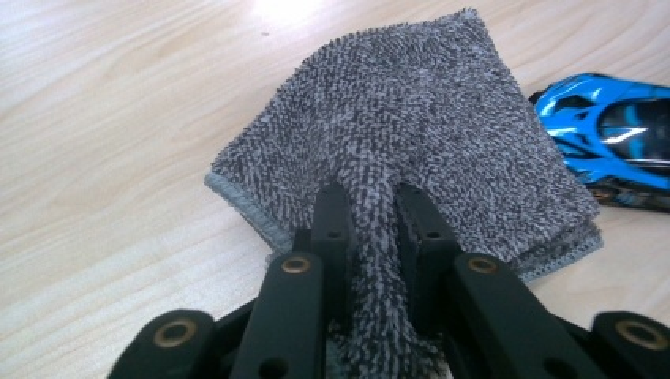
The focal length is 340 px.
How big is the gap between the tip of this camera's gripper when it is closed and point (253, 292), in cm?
8.6

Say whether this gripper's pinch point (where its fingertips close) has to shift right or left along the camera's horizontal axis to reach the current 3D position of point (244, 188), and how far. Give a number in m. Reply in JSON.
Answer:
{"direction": "left", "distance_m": 0.039}

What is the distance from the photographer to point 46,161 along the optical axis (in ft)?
0.62

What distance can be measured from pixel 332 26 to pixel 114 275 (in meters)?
0.19

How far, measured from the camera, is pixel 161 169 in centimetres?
18.9

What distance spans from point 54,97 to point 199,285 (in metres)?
0.15

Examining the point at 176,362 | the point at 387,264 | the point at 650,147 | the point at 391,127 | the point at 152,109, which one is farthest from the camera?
the point at 152,109

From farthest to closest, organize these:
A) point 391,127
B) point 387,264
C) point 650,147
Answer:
1. point 650,147
2. point 391,127
3. point 387,264

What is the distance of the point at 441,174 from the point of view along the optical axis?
0.11m

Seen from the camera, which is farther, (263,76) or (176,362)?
(263,76)

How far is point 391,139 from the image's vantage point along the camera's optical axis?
0.10 m

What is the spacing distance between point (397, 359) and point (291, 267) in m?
0.03

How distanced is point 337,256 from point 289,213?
4.0 cm

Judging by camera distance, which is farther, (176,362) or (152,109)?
(152,109)

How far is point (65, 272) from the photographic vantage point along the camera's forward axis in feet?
0.56

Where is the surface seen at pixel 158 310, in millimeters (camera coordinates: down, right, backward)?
(59, -86, -165)

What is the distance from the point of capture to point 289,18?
225 millimetres

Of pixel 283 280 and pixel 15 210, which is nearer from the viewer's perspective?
pixel 283 280

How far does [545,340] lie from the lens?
0.05m

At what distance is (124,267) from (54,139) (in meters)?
0.09

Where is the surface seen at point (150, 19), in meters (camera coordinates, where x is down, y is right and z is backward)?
(-0.112, -0.121, -0.224)

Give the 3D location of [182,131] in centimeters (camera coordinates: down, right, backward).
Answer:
(-3.3, -8.8, -19.7)

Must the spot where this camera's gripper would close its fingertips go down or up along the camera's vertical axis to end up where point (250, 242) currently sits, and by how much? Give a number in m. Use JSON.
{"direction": "down", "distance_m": 0.020}

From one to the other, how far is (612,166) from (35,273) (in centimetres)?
29.1

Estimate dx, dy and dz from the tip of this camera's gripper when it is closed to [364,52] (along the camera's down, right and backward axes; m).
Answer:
(-0.058, 0.001, -0.014)

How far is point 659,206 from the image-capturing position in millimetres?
174

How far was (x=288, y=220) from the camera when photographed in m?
0.11
